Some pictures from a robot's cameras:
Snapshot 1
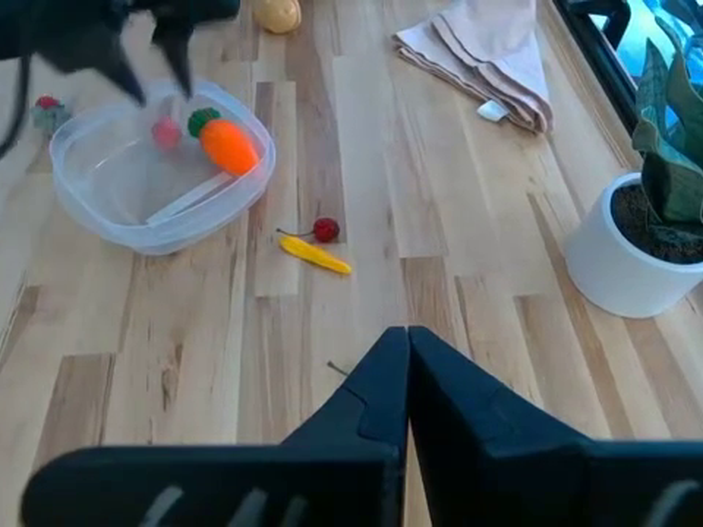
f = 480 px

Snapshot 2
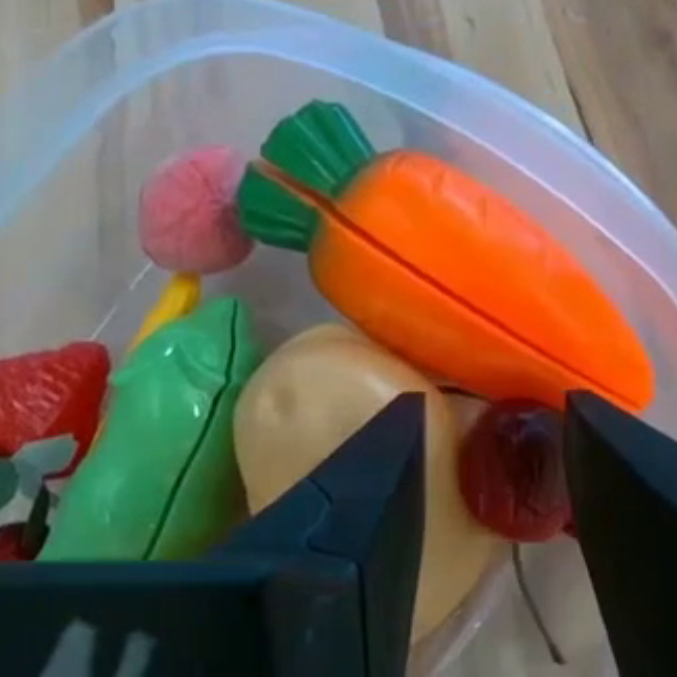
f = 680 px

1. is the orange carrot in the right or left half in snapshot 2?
right
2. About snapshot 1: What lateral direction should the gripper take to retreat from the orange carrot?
right
